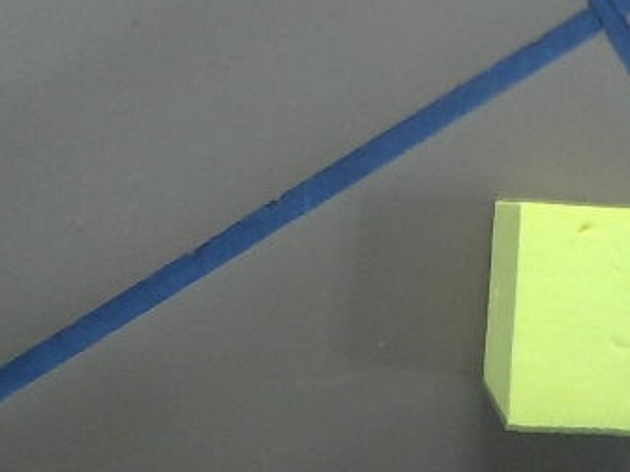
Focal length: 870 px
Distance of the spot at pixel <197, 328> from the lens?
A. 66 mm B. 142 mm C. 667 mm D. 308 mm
D
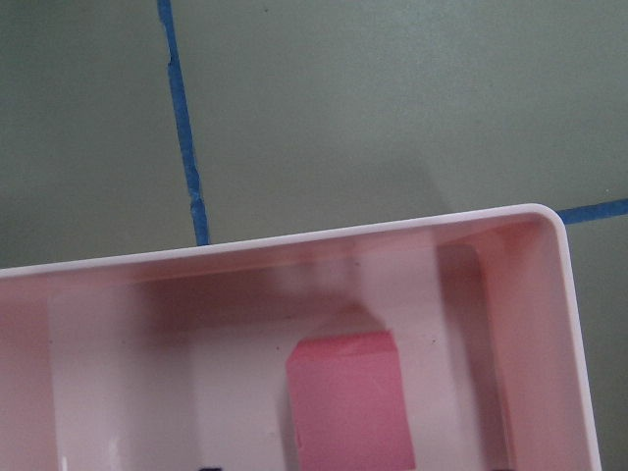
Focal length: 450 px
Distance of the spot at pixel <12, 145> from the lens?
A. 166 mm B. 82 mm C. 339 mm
C
